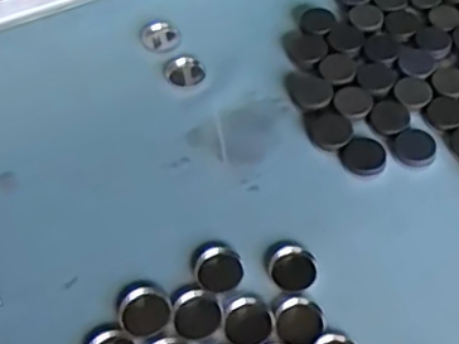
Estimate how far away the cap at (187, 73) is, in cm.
65.1
